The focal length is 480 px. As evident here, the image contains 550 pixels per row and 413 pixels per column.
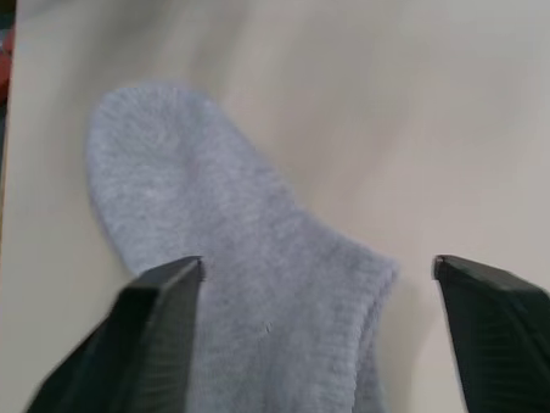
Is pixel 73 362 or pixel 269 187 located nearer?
pixel 73 362

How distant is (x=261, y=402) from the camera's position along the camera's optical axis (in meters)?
0.136

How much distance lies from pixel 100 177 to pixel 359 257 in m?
0.116

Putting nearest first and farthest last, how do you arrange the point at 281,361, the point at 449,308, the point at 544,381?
the point at 544,381, the point at 449,308, the point at 281,361

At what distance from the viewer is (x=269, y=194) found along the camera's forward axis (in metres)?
0.190

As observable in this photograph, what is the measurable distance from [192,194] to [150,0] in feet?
0.697

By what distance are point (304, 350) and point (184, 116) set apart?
5.08 inches

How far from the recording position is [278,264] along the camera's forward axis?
0.547ft

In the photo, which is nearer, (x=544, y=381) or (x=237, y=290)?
(x=544, y=381)

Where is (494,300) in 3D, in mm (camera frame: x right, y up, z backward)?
(35, -15, -74)

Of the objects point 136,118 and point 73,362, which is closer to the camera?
point 73,362

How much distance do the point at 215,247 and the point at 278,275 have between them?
2.8 centimetres

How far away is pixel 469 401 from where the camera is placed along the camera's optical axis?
84 mm

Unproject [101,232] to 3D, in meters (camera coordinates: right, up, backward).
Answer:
(-0.071, -0.011, -0.196)

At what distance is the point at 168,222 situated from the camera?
0.189m

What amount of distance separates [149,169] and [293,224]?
0.234 ft

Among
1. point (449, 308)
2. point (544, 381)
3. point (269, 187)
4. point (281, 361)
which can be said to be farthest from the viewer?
point (269, 187)

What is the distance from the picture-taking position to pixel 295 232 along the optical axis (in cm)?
17.5

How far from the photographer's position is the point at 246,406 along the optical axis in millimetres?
137

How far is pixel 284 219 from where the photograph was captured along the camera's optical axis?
0.180m

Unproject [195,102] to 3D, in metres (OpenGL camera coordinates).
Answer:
(-0.037, 0.049, -0.228)

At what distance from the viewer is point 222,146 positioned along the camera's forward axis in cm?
21.0

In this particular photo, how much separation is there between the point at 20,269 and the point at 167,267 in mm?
121
